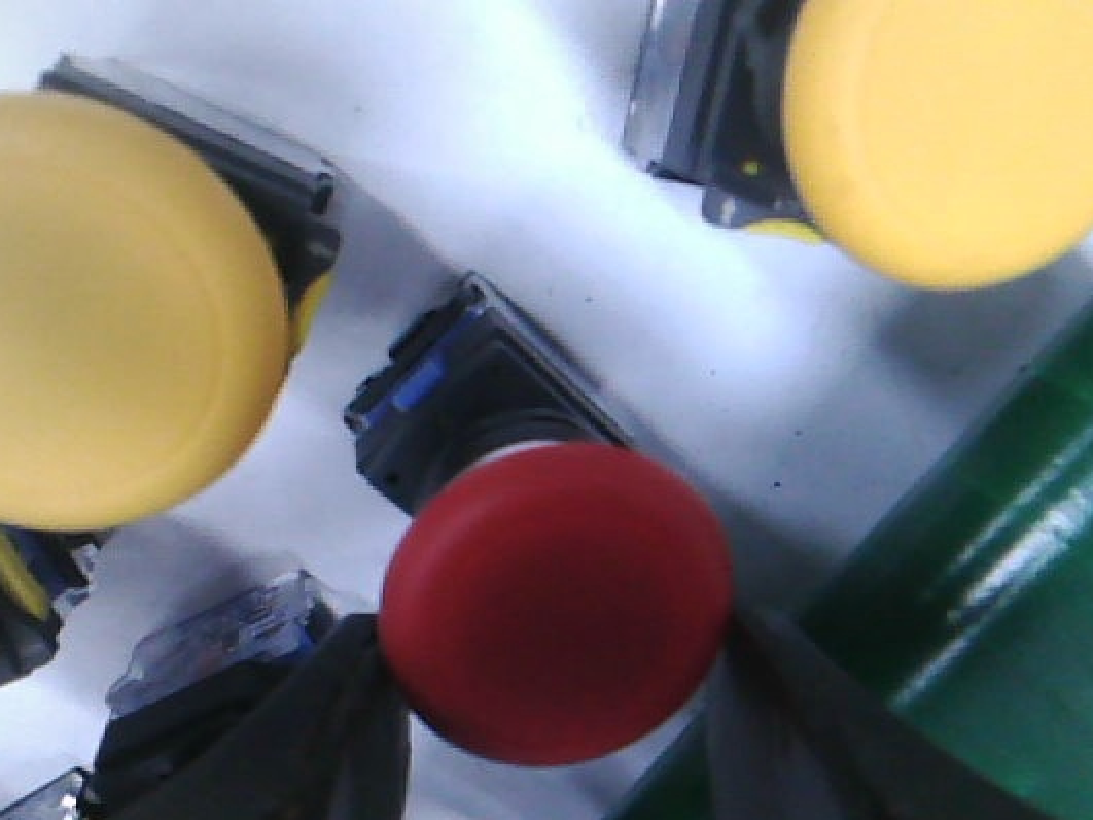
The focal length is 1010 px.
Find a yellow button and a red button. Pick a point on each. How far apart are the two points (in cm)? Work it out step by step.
Yellow button: pixel (966, 134), depth ≈ 9.3 cm
Red button: pixel (558, 592), depth ≈ 10.6 cm
Offset across the image ≈ 5.7 cm
Depth offset = 10.6 - 9.3 = 1.3 cm
Distance = sqrt(offset across the image^2 + depth offset^2) = sqrt(5.7^2 + 1.3^2) = 5.8 cm
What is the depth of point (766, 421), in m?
0.186
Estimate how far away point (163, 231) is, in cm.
8.4
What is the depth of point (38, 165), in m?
0.081
